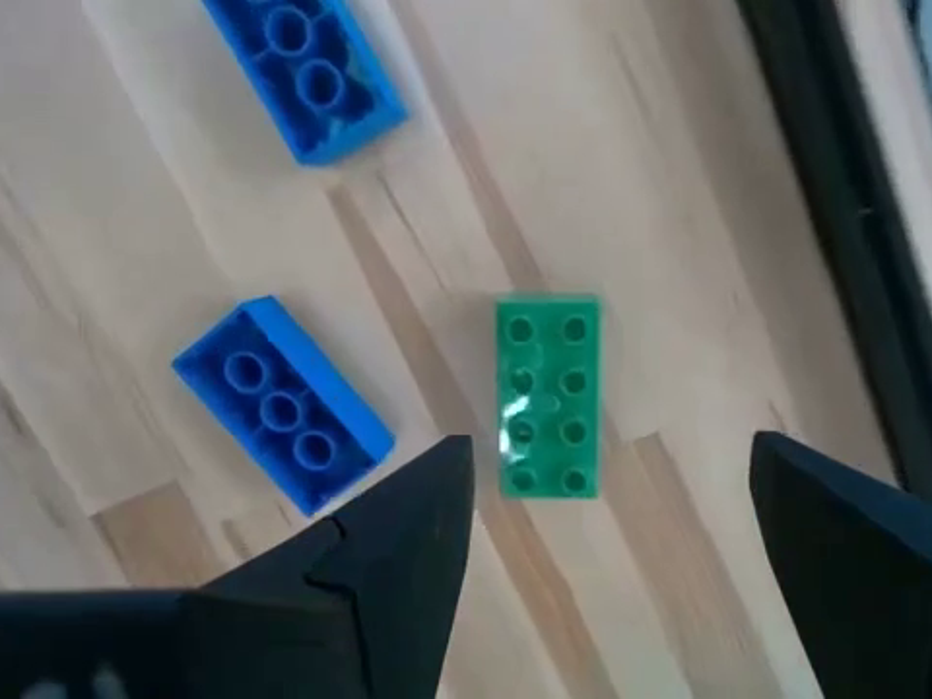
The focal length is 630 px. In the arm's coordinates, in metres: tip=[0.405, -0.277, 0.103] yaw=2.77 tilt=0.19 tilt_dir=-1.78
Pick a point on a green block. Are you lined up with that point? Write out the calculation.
Green block: pixel (550, 385)
Where the gripper would land: (603, 366)
Error right in the picture ≈ -0.016 m
Error up in the picture ≈ -0.007 m
Picture right, in the arm's axes = (cos(yaw), sin(yaw)) = (cos(2.77), sin(2.77)) = (-0.932, 0.363)
Picture up, in the arm's axes = (-sin(yaw), cos(yaw)) = (-0.363, -0.932)
Move = error right * picture right + error up * picture up = -0.016 * (-0.932, 0.363) + (-0.007) * (-0.363, -0.932) = (0.017, 0.001) m
New position = tip + move = (0.405, -0.277) + (0.017, 0.001) = (0.422, -0.276) m
Length of the move = sqrt(0.017^2 + 0.001^2) = 0.017 m
Lined up (within 0.02 m)? 0.017 < 0.02, so yes
